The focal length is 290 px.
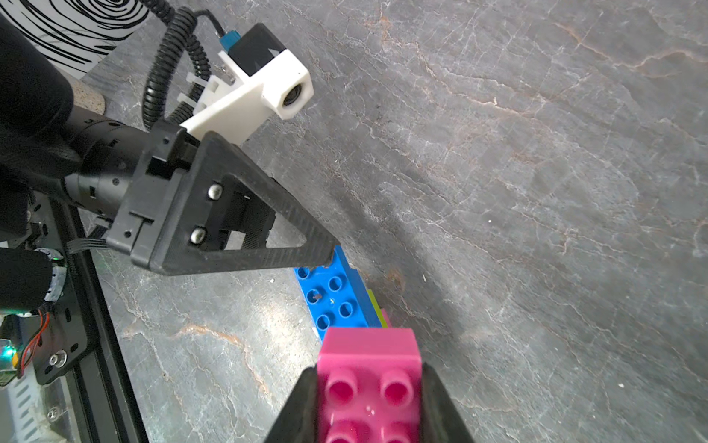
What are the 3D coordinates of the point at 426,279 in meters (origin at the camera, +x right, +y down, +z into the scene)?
(0.063, 0.046, 0.244)

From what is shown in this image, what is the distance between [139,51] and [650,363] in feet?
2.068

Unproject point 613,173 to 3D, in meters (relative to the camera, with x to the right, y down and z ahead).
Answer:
(0.212, -0.036, 0.221)

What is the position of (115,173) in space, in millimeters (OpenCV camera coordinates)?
(-133, -25, 168)

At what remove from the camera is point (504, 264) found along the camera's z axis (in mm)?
229

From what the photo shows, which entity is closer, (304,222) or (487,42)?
(304,222)

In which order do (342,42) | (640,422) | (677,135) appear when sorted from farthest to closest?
(342,42) > (677,135) > (640,422)

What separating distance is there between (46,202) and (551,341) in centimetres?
55.8

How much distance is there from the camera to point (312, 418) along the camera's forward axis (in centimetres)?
7.7

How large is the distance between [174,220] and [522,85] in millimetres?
292

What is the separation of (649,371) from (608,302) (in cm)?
4.7

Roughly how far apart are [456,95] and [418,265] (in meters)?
0.157

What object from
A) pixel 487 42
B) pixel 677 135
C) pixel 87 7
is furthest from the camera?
pixel 87 7

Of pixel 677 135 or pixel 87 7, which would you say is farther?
pixel 87 7

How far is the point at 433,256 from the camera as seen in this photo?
246mm

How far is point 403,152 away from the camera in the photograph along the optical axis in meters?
0.273

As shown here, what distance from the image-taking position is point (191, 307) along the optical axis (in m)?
0.299

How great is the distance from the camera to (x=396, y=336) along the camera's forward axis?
0.325ft

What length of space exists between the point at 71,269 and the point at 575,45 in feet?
1.860

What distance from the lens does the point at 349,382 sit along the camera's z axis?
83mm

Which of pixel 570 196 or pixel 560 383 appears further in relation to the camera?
pixel 570 196

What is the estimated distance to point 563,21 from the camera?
0.258m

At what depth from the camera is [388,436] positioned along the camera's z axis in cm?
8.2
